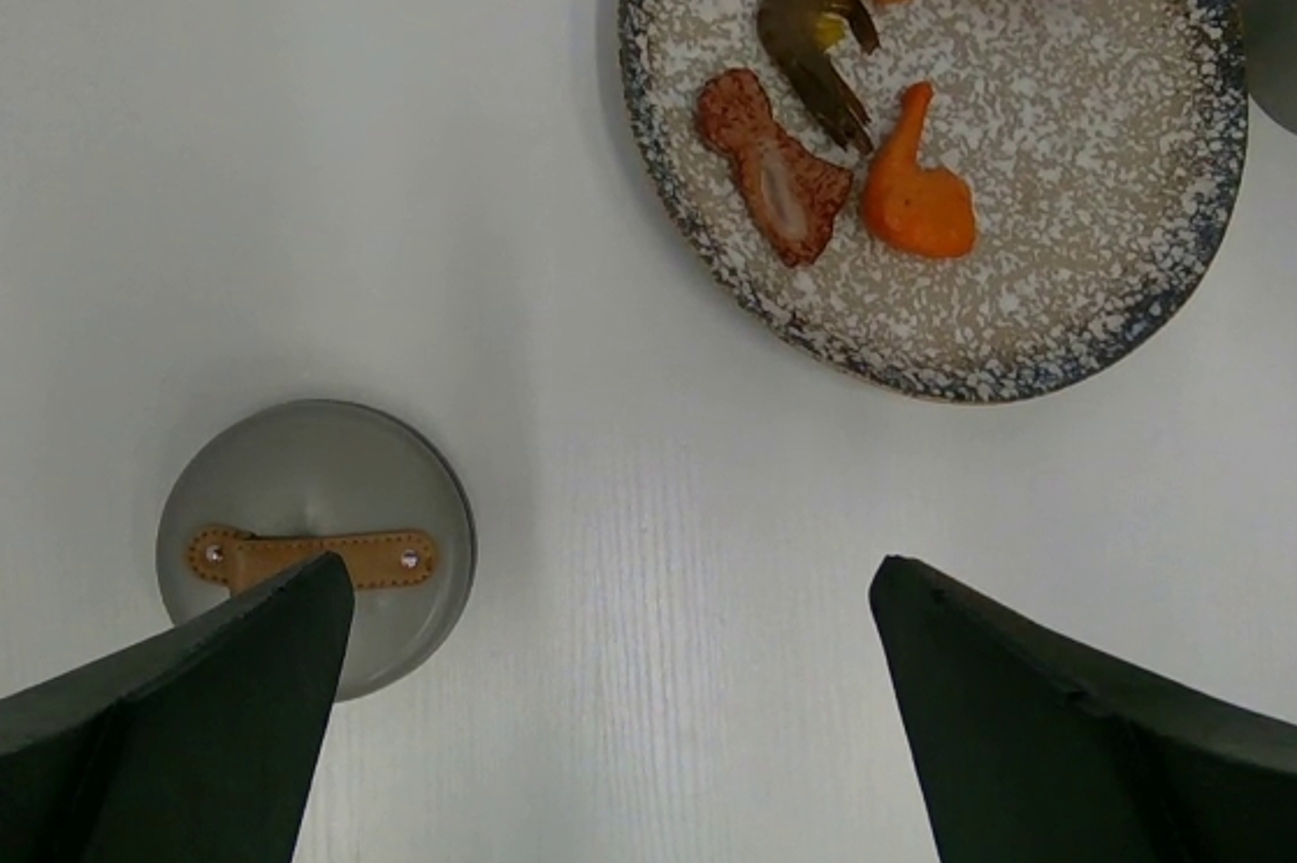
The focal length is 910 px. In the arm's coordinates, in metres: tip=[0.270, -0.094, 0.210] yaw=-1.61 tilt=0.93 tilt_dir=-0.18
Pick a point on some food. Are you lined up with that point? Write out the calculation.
Food: pixel (794, 191)
Spot straight below the gripper: (527, 539)
Error right in the picture: about 0.099 m
Error up in the picture: about 0.136 m
Picture right, in the arm's axes = (cos(yaw), sin(yaw)) = (cos(-1.61), sin(-1.61)) = (-0.039, -0.999)
Picture up, in the arm's axes = (-sin(yaw), cos(yaw)) = (0.999, -0.039)
Move = error right * picture right + error up * picture up = 0.099 * (-0.039, -0.999) + 0.136 * (0.999, -0.039) = (0.132, -0.104) m
New position = tip + move = (0.270, -0.094) + (0.132, -0.104) = (0.402, -0.198) m
Distance to move = sqrt(0.132^2 + (-0.104)^2) = 0.168 m
Lined up (within 0.02 m)? 0.168 >= 0.02, so no
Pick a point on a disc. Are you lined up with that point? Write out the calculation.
Disc: pixel (314, 467)
Spot straight below the gripper: (527, 539)
Error right in the picture: about -0.075 m
Error up in the picture: about 0.025 m
Picture right, in the arm's axes = (cos(yaw), sin(yaw)) = (cos(-1.61), sin(-1.61)) = (-0.039, -0.999)
Picture up, in the arm's axes = (-sin(yaw), cos(yaw)) = (0.999, -0.039)
Move = error right * picture right + error up * picture up = -0.075 * (-0.039, -0.999) + 0.025 * (0.999, -0.039) = (0.028, 0.074) m
New position = tip + move = (0.270, -0.094) + (0.028, 0.074) = (0.298, -0.020) m
Distance to move = sqrt(0.028^2 + 0.074^2) = 0.079 m
Lined up (within 0.02 m)? 0.079 >= 0.02, so no
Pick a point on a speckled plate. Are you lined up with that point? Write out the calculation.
Speckled plate: pixel (1093, 110)
Spot straight below the gripper: (527, 539)
Error right in the picture: about 0.237 m
Error up in the picture: about 0.185 m
Picture right, in the arm's axes = (cos(yaw), sin(yaw)) = (cos(-1.61), sin(-1.61)) = (-0.039, -0.999)
Picture up, in the arm's axes = (-sin(yaw), cos(yaw)) = (0.999, -0.039)
Move = error right * picture right + error up * picture up = 0.237 * (-0.039, -0.999) + 0.185 * (0.999, -0.039) = (0.176, -0.244) m
New position = tip + move = (0.270, -0.094) + (0.176, -0.244) = (0.446, -0.338) m
Distance to move = sqrt(0.176^2 + (-0.244)^2) = 0.301 m
Lined up (within 0.02 m)? 0.301 >= 0.02, so no
